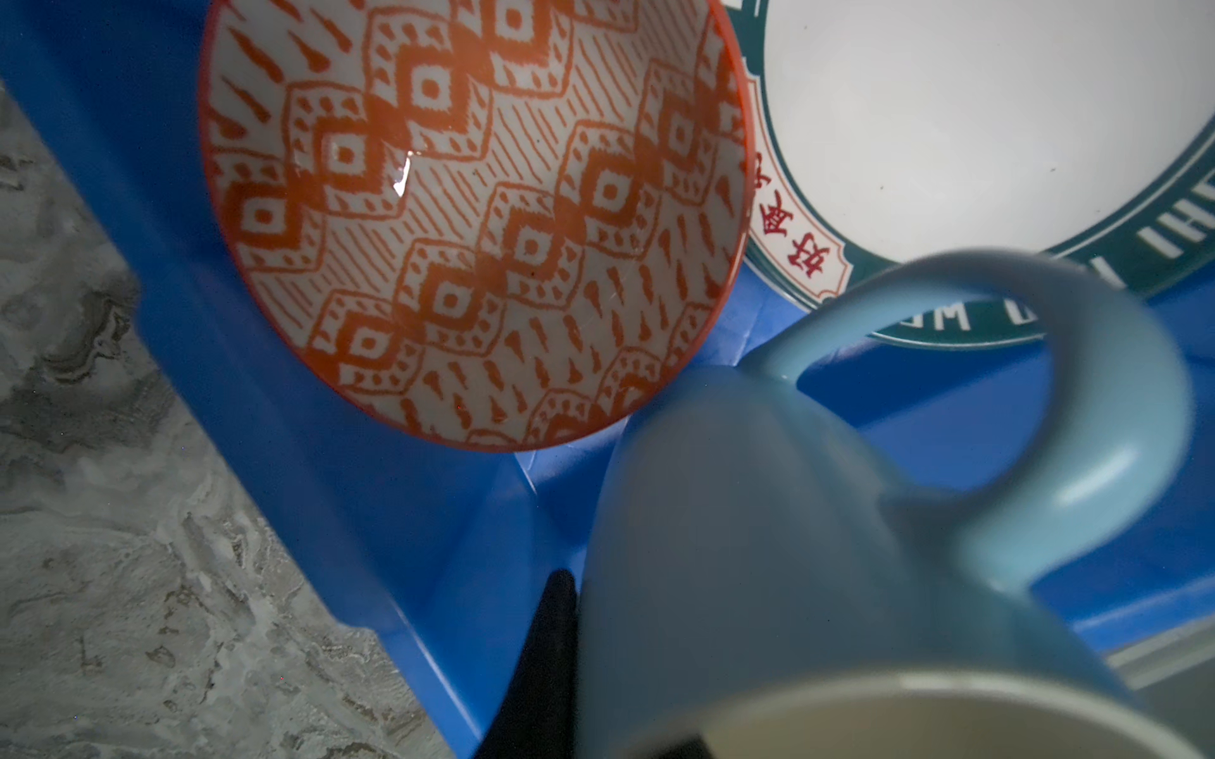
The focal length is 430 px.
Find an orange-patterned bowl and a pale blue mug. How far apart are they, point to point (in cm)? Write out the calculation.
Orange-patterned bowl: at (483, 172), depth ≈ 12.8 cm
Pale blue mug: at (778, 620), depth ≈ 4.9 cm
Difference in the image plane ≈ 9.7 cm
Depth difference = 12.8 - 4.9 = 7.9 cm
Total distance = √(difference in the image plane² + depth difference²) = √(9.7² + 7.9²) = 12.5 cm
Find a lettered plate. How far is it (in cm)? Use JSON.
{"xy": [959, 122], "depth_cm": 13.0}
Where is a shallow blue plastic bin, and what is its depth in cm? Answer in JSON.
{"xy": [428, 536], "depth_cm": 12.7}
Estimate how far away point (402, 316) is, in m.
0.123
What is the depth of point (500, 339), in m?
0.129
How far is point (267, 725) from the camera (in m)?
0.251
